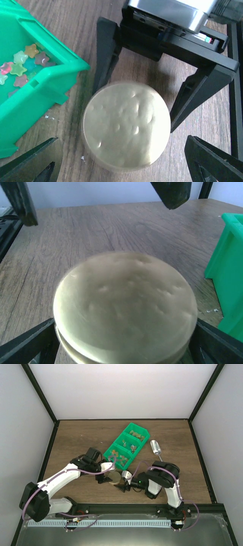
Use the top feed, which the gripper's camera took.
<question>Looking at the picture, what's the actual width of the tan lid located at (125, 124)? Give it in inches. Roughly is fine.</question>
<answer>~3 in</answer>
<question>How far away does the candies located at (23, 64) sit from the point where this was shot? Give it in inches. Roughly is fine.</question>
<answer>~9 in</answer>
